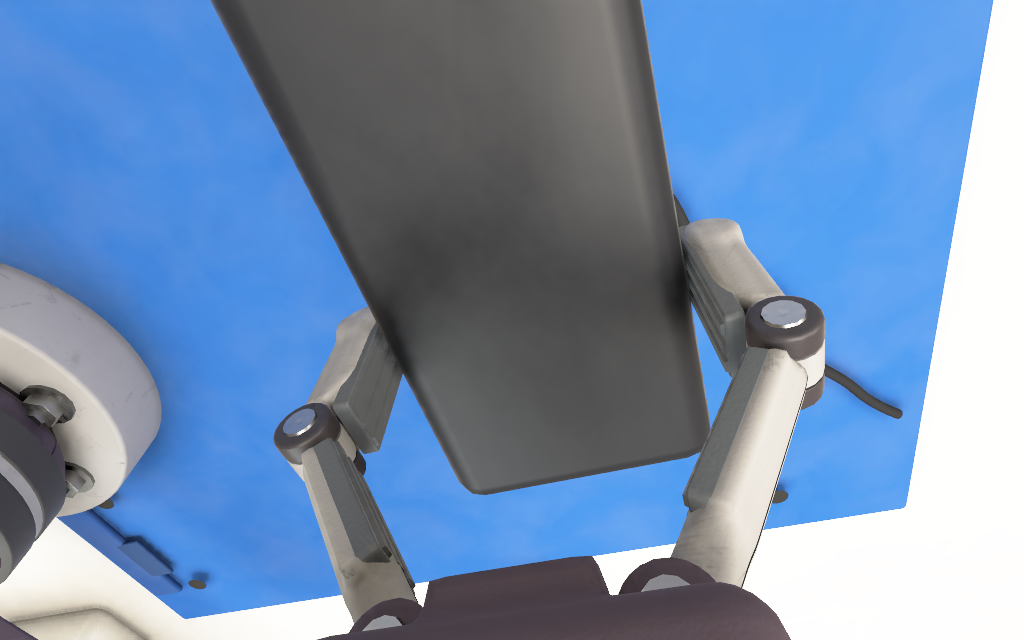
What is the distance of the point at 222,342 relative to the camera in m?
0.32

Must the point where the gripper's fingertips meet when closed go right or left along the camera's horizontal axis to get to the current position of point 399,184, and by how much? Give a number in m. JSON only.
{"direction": "left", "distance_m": 0.026}

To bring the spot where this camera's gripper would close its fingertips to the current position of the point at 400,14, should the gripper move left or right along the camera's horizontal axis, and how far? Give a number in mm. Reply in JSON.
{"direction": "left", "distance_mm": 23}

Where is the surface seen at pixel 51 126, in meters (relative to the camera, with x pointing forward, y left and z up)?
(0.246, 0.203, 0.085)

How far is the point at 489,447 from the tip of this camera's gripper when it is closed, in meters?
0.04

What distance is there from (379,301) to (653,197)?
0.06 m

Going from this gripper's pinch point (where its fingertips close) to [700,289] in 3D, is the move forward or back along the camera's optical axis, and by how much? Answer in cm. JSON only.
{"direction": "back", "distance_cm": 2.1}

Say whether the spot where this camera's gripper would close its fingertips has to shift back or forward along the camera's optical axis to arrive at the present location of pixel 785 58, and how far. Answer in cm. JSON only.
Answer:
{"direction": "forward", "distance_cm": 9.7}

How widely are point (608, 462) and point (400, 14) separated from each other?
10.9 centimetres

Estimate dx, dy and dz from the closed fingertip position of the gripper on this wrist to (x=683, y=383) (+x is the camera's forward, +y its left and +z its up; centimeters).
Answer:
(-0.1, -3.5, -1.6)

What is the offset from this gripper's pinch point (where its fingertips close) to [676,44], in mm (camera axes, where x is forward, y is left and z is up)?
(94, -61, 109)

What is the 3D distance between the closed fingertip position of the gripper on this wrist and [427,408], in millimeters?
35

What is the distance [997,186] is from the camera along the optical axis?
0.875 feet

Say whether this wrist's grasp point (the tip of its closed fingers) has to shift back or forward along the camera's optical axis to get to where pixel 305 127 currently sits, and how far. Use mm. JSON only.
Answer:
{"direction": "back", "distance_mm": 30}

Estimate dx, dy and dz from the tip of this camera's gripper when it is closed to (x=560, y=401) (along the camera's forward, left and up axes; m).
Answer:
(0.003, -0.007, -0.021)

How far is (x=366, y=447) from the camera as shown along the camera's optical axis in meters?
0.12

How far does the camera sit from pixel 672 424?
13.5 centimetres

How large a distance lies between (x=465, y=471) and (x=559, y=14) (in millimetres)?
108

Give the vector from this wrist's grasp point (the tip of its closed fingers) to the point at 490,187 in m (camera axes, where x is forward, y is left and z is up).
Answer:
(-0.025, 0.009, 0.023)

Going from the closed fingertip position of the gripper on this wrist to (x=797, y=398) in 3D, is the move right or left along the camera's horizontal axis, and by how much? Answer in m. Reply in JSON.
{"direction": "right", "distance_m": 0.039}
